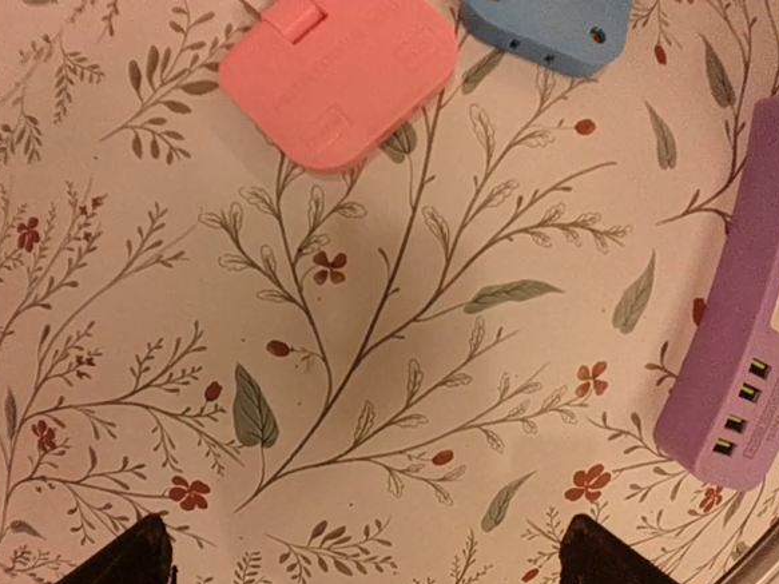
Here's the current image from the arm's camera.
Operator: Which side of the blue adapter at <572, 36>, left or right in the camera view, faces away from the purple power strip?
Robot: Left.
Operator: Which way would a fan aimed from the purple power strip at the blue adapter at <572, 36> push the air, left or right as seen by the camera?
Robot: Left.
